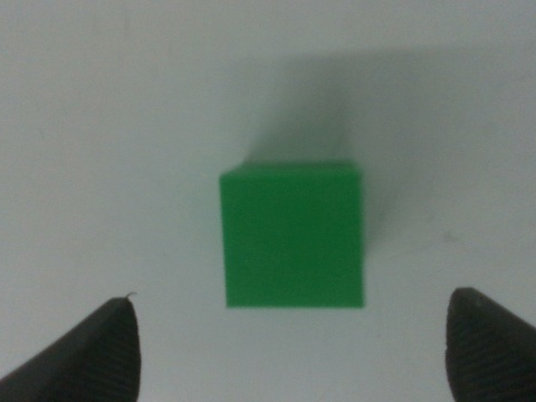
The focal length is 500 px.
How far should the end effector advance along its axis to be level with the green cube? Reply in plain English.

6.4 cm or so.

